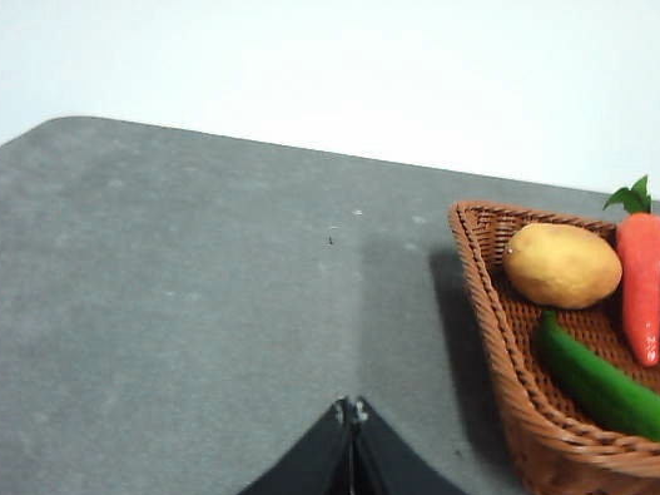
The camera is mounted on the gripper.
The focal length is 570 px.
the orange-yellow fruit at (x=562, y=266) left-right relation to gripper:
Right
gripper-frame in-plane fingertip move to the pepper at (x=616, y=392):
Right 14.6 cm; down 8.5 cm
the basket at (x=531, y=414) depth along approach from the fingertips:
10.1 cm
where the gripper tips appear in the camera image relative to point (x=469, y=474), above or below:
Above
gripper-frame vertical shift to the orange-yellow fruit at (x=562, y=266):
Down 4.6 cm
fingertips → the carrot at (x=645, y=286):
35.4 cm
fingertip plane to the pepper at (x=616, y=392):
16.2 cm
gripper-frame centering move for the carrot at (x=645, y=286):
Right 21.3 cm; down 6.3 cm
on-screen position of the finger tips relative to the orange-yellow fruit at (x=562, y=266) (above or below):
Below
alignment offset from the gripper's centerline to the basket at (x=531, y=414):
Right 7.9 cm; down 6.2 cm
